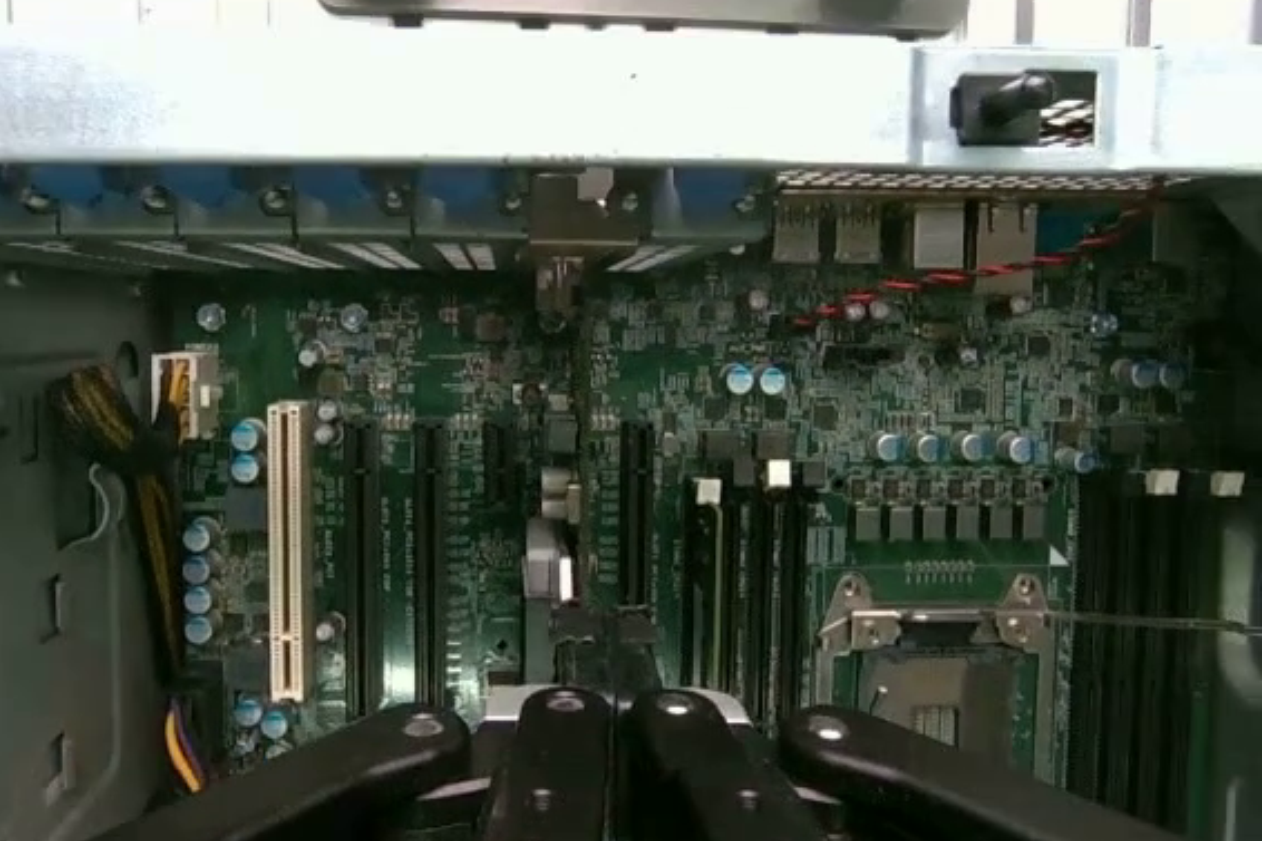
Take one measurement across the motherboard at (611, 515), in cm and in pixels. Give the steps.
Actual span: about 27.7 cm
Edge pixels: (186, 515), (1093, 515)
Span in pixels = 1093 - 186 = 907 px
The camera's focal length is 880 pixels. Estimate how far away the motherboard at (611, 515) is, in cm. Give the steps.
Depth = focal length * actual span / span in pixels = 880 * 27.7 / 907 = 26.9 cm
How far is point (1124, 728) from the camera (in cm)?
27.5
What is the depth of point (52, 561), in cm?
20.4
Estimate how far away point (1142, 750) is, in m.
0.276
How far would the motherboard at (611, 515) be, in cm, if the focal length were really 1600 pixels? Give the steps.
Depth = focal length * actual span / span in pixels = 1600 * 27.7 / 907 = 48.9 cm
